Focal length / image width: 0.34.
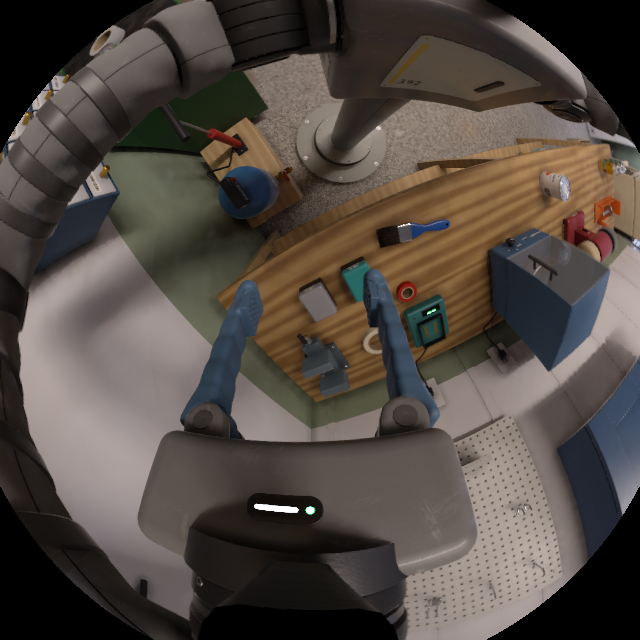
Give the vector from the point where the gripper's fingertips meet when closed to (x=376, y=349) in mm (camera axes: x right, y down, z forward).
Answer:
(204, 125, 560)

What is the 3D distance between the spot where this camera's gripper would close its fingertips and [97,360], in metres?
0.429

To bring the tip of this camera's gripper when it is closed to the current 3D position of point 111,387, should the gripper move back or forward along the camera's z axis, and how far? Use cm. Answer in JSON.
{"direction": "forward", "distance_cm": 8.4}

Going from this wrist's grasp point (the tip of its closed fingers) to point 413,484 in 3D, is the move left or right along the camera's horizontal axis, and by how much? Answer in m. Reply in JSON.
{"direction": "right", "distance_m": 0.031}

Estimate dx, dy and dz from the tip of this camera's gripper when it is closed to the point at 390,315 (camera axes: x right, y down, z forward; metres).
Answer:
(0.048, 0.020, -0.054)

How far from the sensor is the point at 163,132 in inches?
17.67

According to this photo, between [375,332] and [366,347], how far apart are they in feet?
0.224

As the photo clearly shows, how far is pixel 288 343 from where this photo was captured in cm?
73.8

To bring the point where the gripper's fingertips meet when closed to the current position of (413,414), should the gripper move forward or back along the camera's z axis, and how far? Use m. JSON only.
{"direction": "back", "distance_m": 0.109}

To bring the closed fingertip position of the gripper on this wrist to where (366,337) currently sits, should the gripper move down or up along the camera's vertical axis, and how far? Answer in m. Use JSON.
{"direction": "down", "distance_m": 0.080}

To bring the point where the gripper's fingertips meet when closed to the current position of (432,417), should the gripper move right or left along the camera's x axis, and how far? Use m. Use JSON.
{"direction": "right", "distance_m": 0.050}

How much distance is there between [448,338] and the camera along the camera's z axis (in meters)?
0.749

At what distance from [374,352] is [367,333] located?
88mm

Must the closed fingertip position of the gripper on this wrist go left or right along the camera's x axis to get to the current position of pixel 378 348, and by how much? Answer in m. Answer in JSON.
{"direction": "right", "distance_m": 0.213}

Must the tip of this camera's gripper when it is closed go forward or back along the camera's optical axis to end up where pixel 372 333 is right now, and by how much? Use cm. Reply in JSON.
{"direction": "forward", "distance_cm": 51.4}

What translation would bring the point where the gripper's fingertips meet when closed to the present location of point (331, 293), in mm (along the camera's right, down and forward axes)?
(41, -55, 455)

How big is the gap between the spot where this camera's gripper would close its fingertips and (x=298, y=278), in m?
0.438

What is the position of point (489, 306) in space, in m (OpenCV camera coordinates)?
(0.659, -0.052, 0.665)

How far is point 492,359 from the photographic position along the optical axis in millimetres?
643
